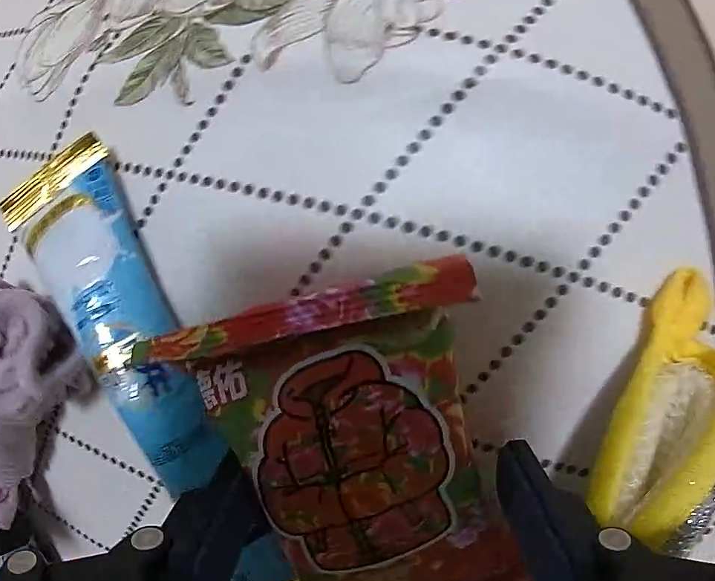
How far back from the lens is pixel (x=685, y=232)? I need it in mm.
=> The depth is 115 mm.
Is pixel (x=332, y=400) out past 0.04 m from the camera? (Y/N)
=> Y
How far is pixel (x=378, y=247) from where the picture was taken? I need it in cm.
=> I'd estimate 13.7 cm.
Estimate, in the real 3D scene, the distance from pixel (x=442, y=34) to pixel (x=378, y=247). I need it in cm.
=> That's roughly 7.2 cm.
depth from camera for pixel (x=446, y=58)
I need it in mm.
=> The depth is 127 mm.
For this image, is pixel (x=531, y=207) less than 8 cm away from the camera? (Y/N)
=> N
